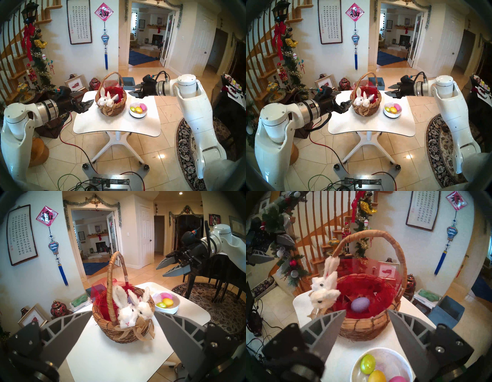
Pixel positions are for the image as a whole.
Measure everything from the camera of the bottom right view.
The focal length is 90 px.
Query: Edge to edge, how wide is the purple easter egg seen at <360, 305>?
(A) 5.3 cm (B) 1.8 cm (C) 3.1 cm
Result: (A)
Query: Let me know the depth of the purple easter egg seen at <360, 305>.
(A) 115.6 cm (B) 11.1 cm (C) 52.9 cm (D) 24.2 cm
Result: (D)
